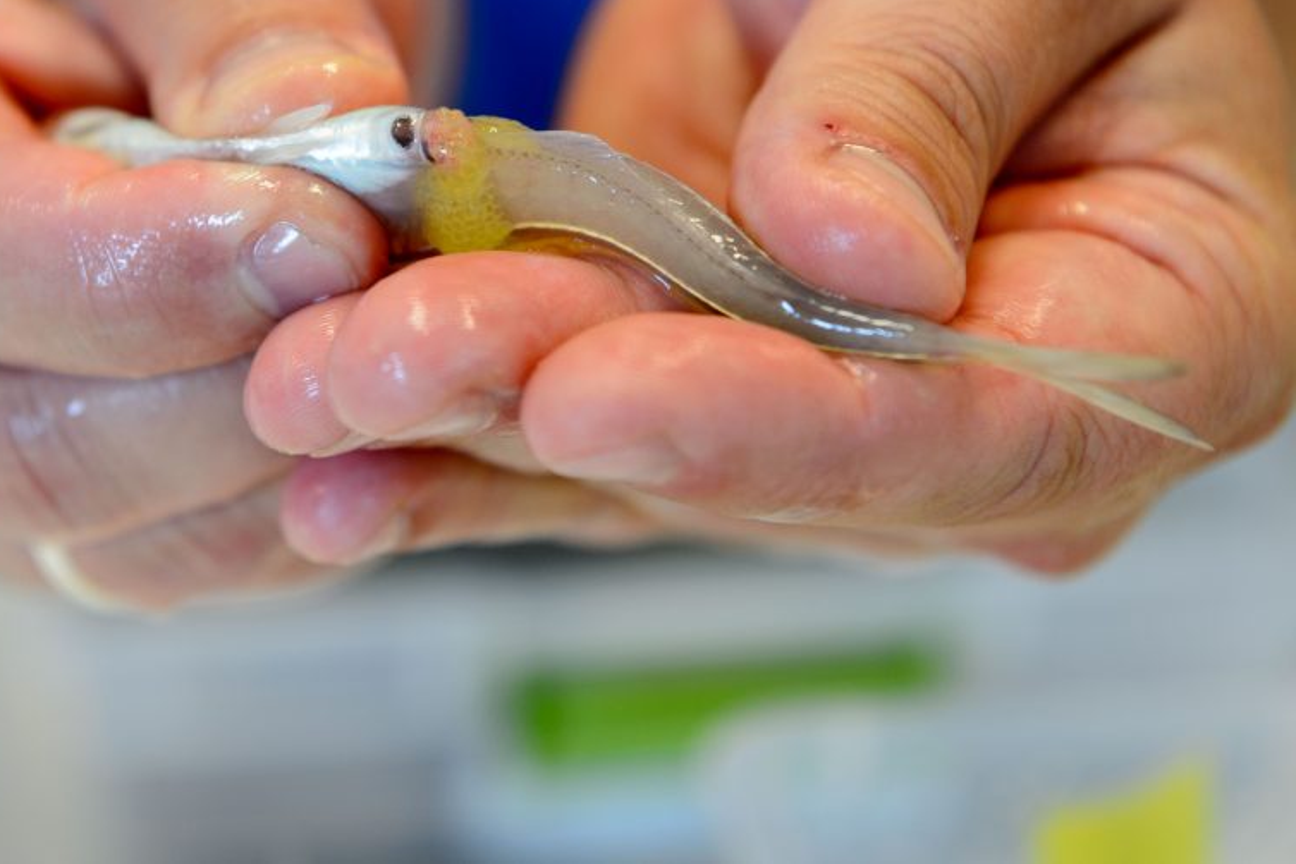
Give the depth of the spot at column 464, row 203 relative to the camera. In camera coordinates, the spot at column 464, row 203 has a depth of 231 mm.
Give the depth of the small fish at column 602, row 210 relative to the camera. In camera coordinates, the small fish at column 602, row 210 has a depth of 224 mm.
Give the depth of the spot at column 48, row 249 relative to the camera. In camera coordinates, the spot at column 48, row 249 has a depth of 226 mm.
